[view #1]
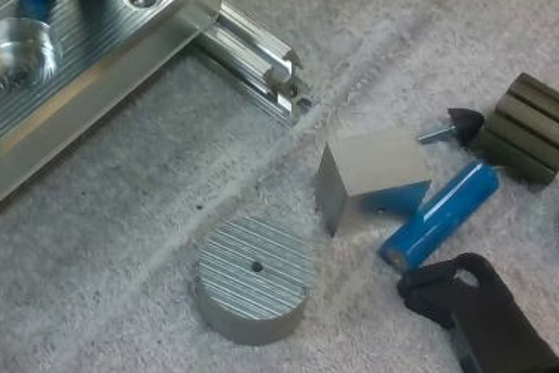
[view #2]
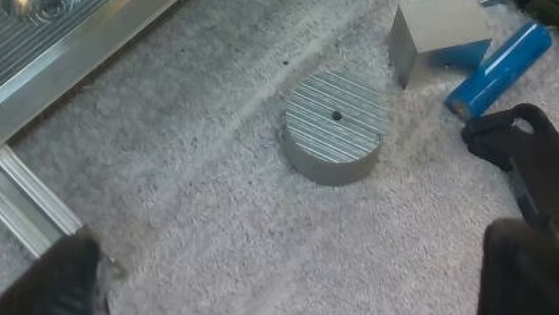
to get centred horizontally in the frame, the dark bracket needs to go left.
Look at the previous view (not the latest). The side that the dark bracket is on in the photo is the right.
